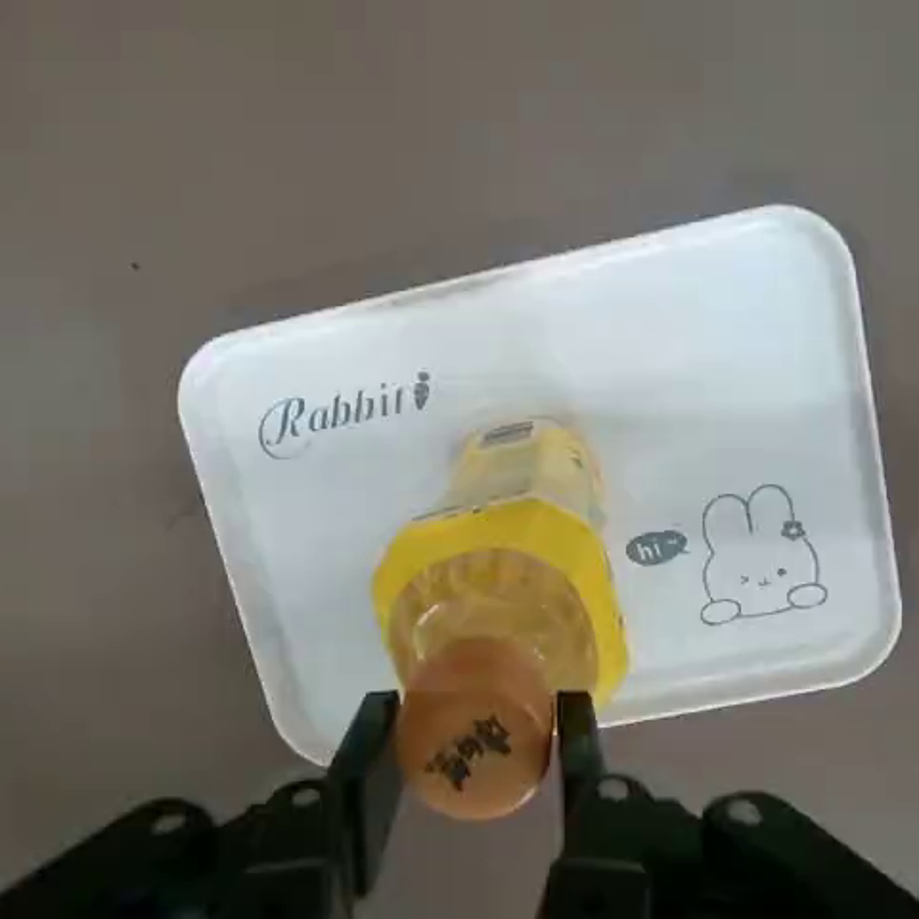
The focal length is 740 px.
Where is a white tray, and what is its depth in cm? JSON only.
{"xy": [699, 345], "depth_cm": 32.9}
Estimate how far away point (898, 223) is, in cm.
31.5
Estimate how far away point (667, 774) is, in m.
0.37
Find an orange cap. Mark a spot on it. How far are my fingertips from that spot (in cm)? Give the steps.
Where the fingertips would meet: at (480, 722), depth ≈ 15.6 cm
Orange cap: at (473, 732), depth ≈ 13.2 cm
Ahead = object depth − fingertip depth = 13.2 − 15.6 = -2.4 cm
Right of the fingertips ≈ 0.0 cm
Down from the fingertips ≈ -0.6 cm
Total distance = √(ahead² + right² + down²) = √((-2.4)² + 0.0² + (-0.6)²) = 2.5 cm
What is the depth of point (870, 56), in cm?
30.4
